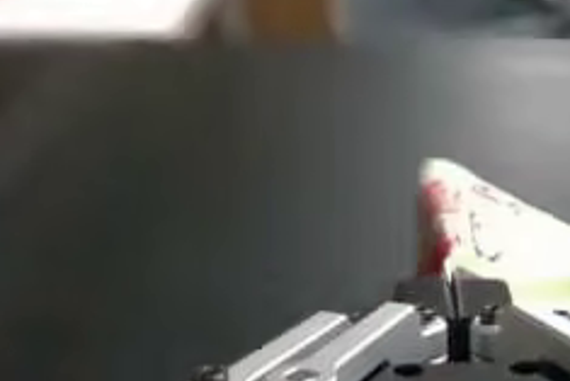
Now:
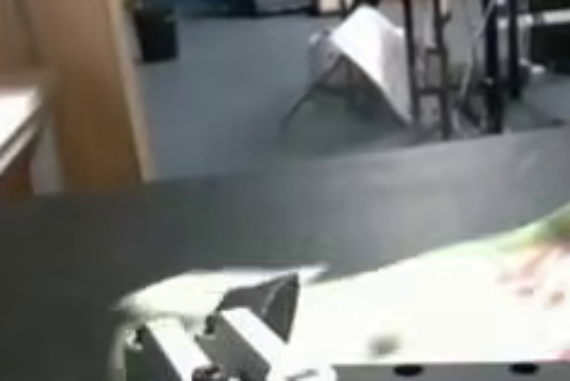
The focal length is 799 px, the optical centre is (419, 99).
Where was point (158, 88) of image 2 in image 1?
out of view
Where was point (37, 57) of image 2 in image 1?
out of view
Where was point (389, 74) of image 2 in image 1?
out of view
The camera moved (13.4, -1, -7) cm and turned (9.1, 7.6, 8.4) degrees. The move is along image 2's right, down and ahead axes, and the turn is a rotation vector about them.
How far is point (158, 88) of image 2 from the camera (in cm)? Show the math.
In image 1: out of view, so can't triangulate
Depth ≈ 438.8 cm
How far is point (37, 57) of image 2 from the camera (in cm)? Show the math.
In image 1: out of view, so can't triangulate
Depth ≈ 143.7 cm
